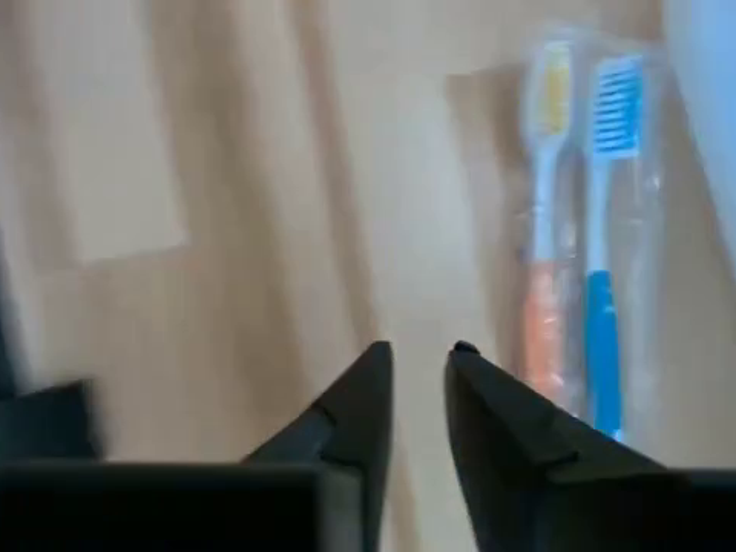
Discarding the one that sits higher in the picture, which of the blue-handled toothbrush located at <615, 108> or the orange handle located at <542, 316> is kept? The orange handle
Which sideways direction, right or left, would bring the gripper nearer to the orange handle located at <542, 316> as the camera sees it? Right
Imagine arms parked at each side of the frame. Which arm, left or right, would need to stretch more to reach the blue-handled toothbrush located at <615, 108>? Left
If a banner gradually covered the image from the bottom up, which of the orange handle located at <542, 316> or the blue-handled toothbrush located at <615, 108> would be hidden first? The orange handle
